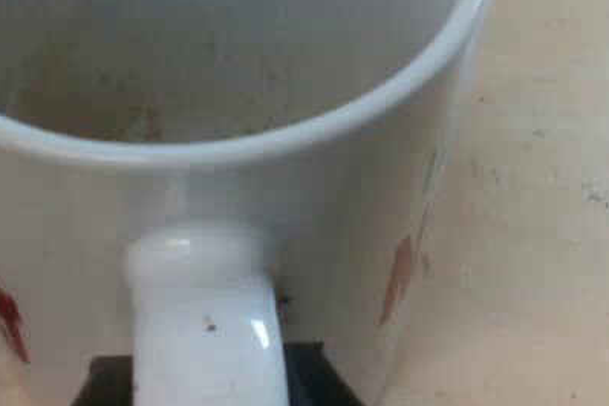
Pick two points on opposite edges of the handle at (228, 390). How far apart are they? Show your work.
True size ≈ 1.5 cm
Opposite edges: (136, 394), (285, 388)
Size in the image = √((285 - 136)² + (394 - 388)²) = 149 px
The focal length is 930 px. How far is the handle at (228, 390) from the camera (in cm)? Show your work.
Distance from the camera = focal length · true size / size in the image = 930 · 1.5 / 149 = 9.4 cm
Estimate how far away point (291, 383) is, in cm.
9.7
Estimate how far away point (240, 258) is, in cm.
10.9
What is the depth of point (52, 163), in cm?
10.8
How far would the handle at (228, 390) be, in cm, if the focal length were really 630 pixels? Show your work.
Distance from the camera = focal length · true size / size in the image = 630 · 1.5 / 149 = 6.3 cm
